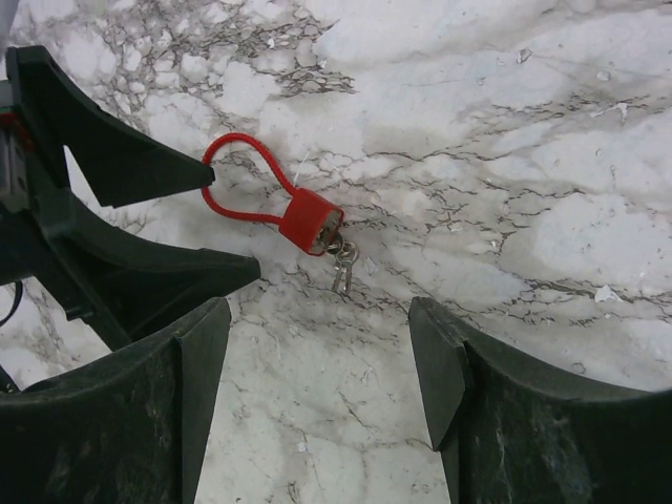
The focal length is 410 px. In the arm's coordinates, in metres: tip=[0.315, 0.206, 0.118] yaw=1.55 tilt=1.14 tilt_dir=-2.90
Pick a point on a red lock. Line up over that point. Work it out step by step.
Red lock: pixel (311, 221)
Spot straight below the gripper: (411, 314)
Error right in the image: about -0.053 m
Error up in the image: about 0.057 m
Image right, in the arm's axes = (cos(yaw), sin(yaw)) = (cos(1.55), sin(1.55)) = (0.021, 1.000)
Image up, in the arm's axes = (-sin(yaw), cos(yaw)) = (-1.000, 0.021)
Move = error right * image right + error up * image up = -0.053 * (0.021, 1.000) + 0.057 * (-1.000, 0.021) = (-0.058, -0.052) m
Target = tip + move = (0.315, 0.206) + (-0.058, -0.052) = (0.257, 0.154) m
Length of the move = sqrt((-0.058)^2 + (-0.052)^2) = 0.078 m
Already lined up (within 0.02 m)? 0.078 >= 0.02, so no
